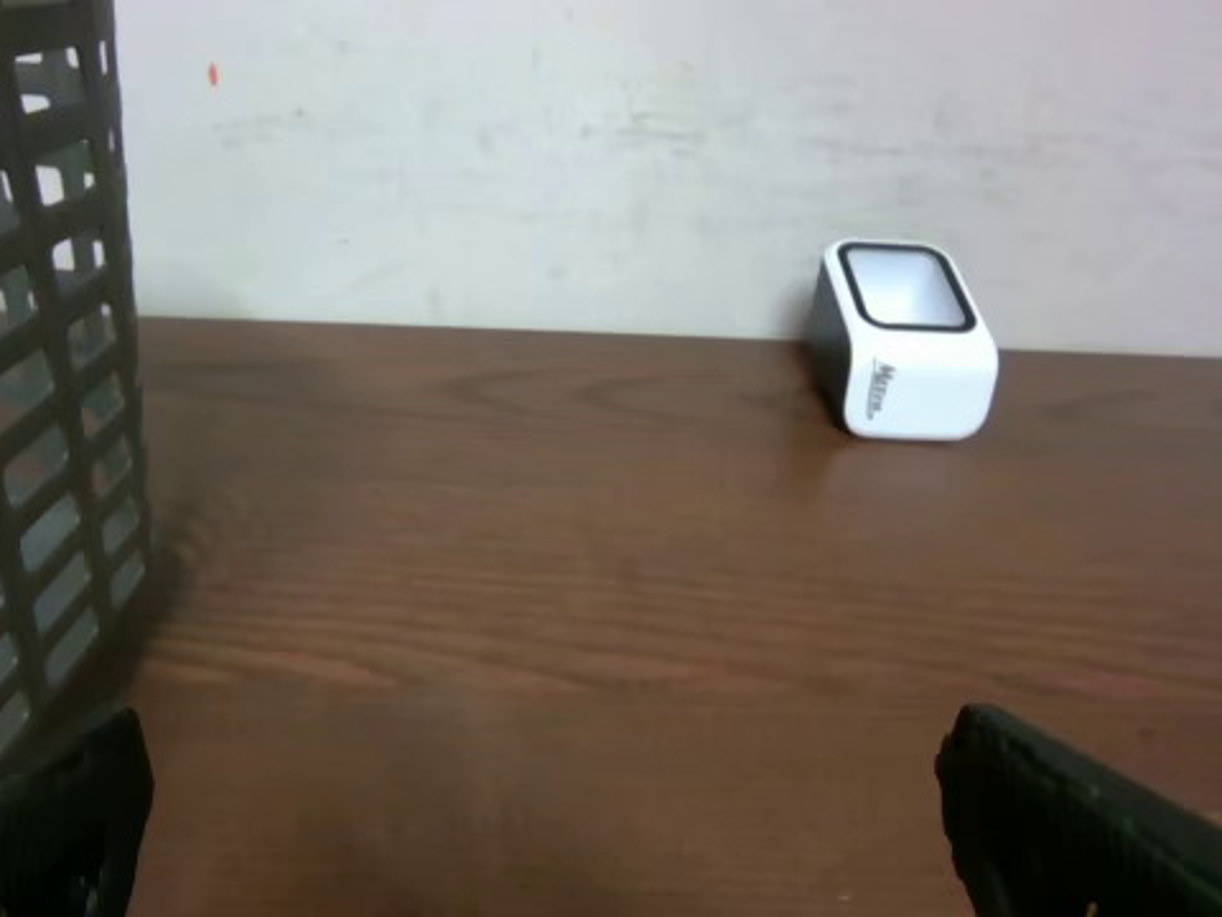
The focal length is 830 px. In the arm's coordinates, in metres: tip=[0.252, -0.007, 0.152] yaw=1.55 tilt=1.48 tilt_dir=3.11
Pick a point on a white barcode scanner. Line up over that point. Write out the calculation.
White barcode scanner: pixel (907, 345)
Where the gripper would land: below the image
Offset right in the image ≈ 0.218 m
Offset up in the image ≈ 0.378 m
Image right, in the arm's axes = (cos(yaw), sin(yaw)) = (cos(1.55), sin(1.55)) = (0.021, 1.000)
Image up, in the arm's axes = (-sin(yaw), cos(yaw)) = (-1.000, 0.021)
Move = offset right * image right + offset up * image up = 0.218 * (0.021, 1.000) + 0.378 * (-1.000, 0.021) = (-0.373, 0.226) m
Target = tip + move = (0.252, -0.007) + (-0.373, 0.226) = (-0.121, 0.219) m
Distance to move = sqrt((-0.373)^2 + 0.226^2) = 0.436 m
Already lined up (within 0.02 m)? 0.436 >= 0.02, so no
